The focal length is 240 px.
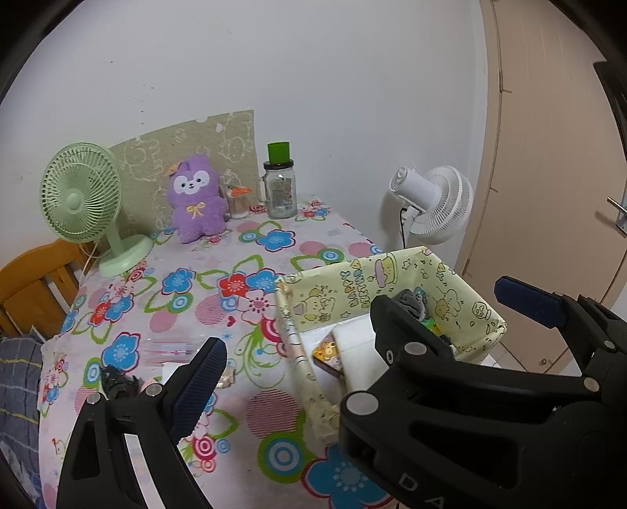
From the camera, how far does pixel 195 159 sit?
51.1cm

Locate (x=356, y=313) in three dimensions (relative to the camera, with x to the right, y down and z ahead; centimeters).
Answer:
(5.1, 5.1, 29.9)

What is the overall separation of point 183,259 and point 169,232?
0.180m

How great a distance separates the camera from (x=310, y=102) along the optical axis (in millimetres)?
558

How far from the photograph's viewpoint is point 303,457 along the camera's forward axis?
182 mm

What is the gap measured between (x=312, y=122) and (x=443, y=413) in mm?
726

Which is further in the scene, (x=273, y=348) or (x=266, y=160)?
(x=266, y=160)

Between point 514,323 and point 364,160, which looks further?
point 514,323

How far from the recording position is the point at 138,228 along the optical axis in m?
0.551

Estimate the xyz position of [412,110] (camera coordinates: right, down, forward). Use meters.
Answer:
(0.346, -0.588, 0.671)

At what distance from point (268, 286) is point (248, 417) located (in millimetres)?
213

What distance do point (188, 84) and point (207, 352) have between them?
655 mm

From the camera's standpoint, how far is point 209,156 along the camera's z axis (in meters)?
0.542

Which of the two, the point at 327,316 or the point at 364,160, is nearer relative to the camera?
the point at 327,316

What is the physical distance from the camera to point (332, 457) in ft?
0.592

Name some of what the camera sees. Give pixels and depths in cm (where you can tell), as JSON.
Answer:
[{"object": "purple plush toy", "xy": [196, 200], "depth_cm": 48.7}, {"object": "green lid", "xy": [279, 153], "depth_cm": 49.4}, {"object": "floral tablecloth", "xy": [243, 274], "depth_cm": 40.8}, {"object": "yellow cartoon-print box", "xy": [349, 286], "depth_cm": 27.0}, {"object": "green desk fan", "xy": [82, 204]}, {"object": "small toothpick jar", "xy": [239, 200], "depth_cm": 57.1}]

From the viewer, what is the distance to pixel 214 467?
6.48 inches

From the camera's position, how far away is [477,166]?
0.934 meters
